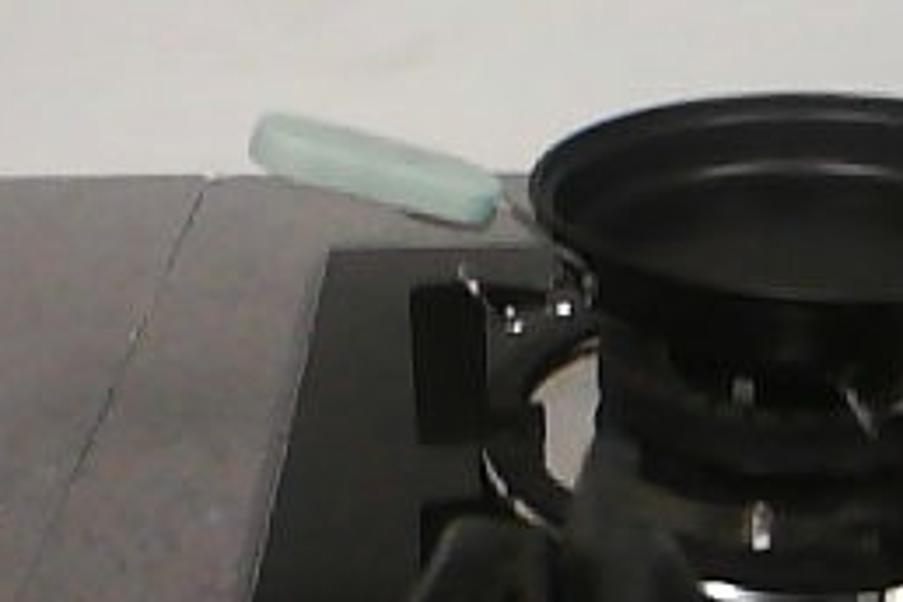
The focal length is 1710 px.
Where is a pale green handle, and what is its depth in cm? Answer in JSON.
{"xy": [320, 155], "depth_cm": 41.6}
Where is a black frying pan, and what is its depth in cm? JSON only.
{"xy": [771, 229], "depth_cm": 52.5}
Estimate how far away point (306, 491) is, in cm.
48.7
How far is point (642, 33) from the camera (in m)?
0.740
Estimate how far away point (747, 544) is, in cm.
44.1
